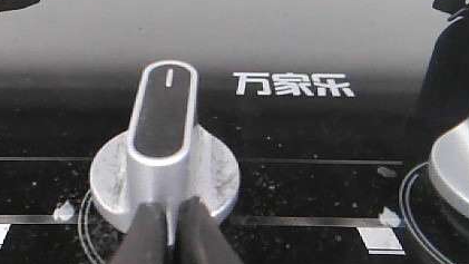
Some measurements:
Along the hand's up/down axis, how far is the silver control knob at pixel (166, 160) from the gripper's pointing line?
Answer:
Up 10 millimetres.
side-to-side offset of the silver control knob at pixel (166, 160) from fingertips
Answer:
Left 1 millimetre.
Range to the silver control knob at pixel (166, 160)?
Answer:
129 millimetres.
